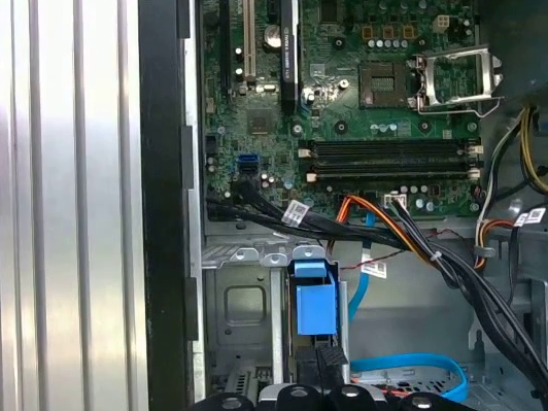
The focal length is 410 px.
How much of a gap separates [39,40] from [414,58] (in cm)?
34.0

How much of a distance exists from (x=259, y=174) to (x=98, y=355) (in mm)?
221

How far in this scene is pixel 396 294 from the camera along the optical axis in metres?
0.38

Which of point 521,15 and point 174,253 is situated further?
point 521,15

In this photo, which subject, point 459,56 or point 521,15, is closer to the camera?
point 521,15

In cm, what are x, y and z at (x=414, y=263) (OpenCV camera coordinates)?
(13.2, 5.4, 37.7)

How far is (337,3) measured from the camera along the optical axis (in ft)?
1.18

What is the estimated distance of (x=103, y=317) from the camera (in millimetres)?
376

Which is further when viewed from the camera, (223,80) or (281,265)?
(223,80)

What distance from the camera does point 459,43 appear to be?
35.8 centimetres

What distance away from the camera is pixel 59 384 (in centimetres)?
37.5

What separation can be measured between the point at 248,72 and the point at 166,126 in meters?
0.17

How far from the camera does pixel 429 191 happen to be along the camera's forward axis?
0.35 metres

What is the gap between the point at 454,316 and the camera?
37.4 cm

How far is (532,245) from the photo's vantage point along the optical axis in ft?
0.94

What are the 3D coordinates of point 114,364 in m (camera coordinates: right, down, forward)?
(-0.145, 0.145, 0.376)

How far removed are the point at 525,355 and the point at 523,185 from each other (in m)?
0.17
